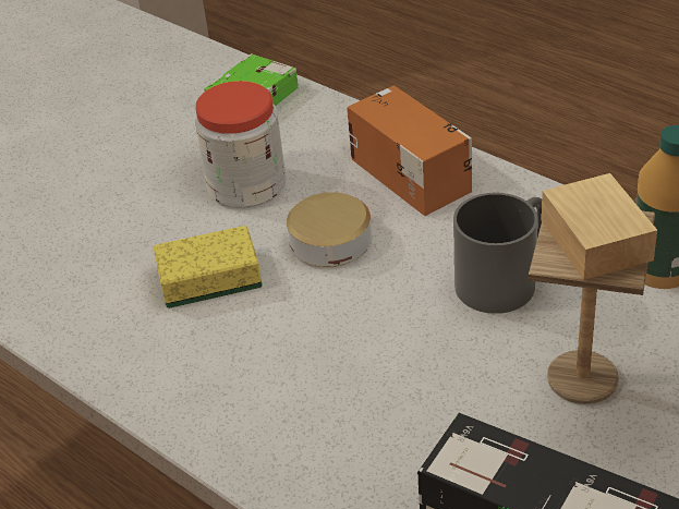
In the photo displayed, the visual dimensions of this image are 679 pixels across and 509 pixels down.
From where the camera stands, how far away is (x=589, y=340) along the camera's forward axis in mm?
1012

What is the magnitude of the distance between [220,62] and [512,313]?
0.579m

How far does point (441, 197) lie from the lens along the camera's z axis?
1242mm

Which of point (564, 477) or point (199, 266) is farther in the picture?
point (199, 266)

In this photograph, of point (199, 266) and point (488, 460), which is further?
point (199, 266)

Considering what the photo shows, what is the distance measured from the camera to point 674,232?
3.561 ft

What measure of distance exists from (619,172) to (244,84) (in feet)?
4.003

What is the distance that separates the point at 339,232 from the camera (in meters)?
1.178

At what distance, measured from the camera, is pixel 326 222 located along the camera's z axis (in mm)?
1191

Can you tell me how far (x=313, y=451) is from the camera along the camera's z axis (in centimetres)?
101.3

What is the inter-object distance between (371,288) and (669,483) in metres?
0.349

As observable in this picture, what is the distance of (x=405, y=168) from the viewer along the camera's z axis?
123.1 cm

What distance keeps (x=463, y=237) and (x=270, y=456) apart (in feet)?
0.862

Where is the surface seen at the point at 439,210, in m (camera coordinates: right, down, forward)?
(0.105, -0.046, 1.248)

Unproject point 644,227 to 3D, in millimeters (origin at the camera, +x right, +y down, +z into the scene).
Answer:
(234, -21, 909)

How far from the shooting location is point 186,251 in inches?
46.31

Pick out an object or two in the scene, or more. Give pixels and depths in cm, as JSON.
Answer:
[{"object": "box", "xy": [410, 149], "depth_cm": 121.3}, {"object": "block", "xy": [598, 226], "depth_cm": 91.4}, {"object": "mug", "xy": [495, 265], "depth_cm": 108.5}, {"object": "can", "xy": [329, 229], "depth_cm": 118.3}]
